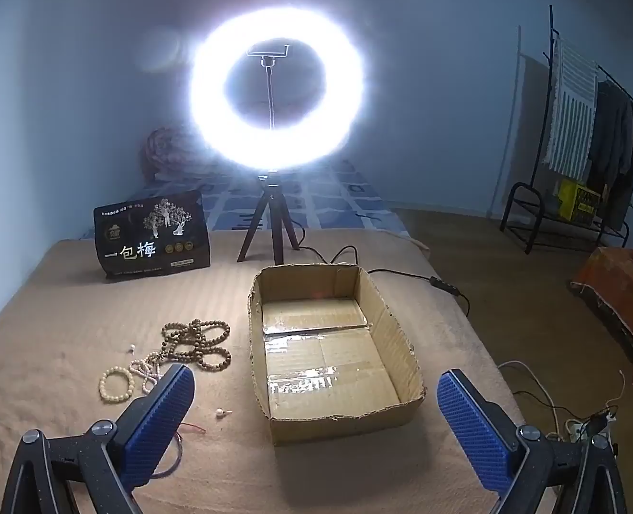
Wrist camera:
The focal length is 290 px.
1. Say the depth of the spot at pixel (191,427). [cm] A rough figure will do. Format: JSON
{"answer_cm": 27}
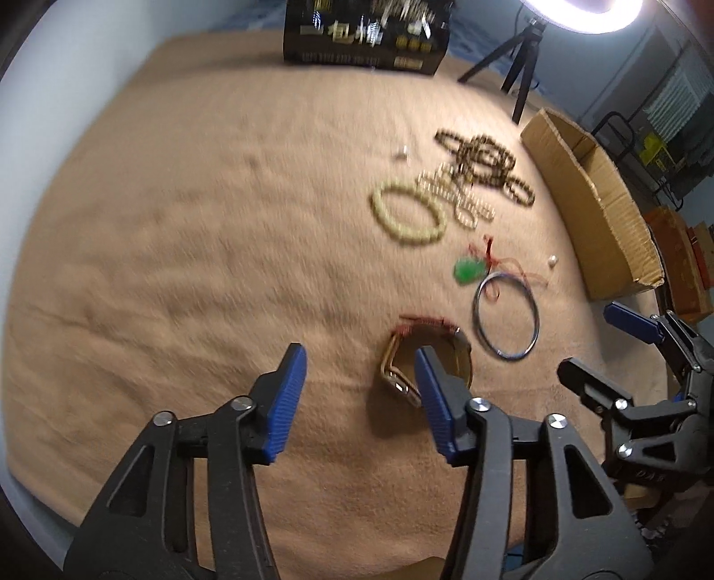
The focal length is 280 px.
2. Say the depth of the spot at pixel (417,143). [cm] A rough figure will do. Format: JSON
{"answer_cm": 25}
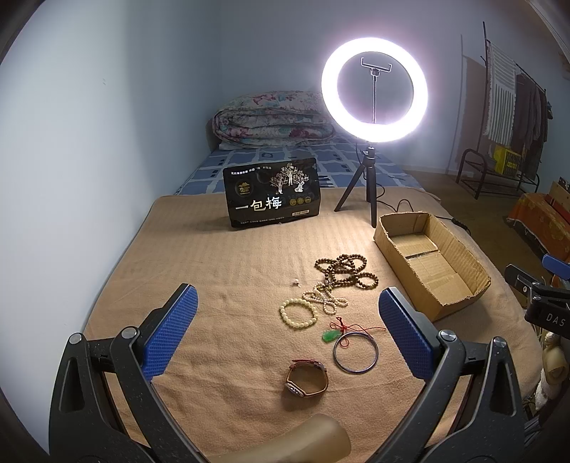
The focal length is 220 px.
3. Say the depth of the spot at pixel (214,261). [cm] A rough figure will do. Format: JSON
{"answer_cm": 44}
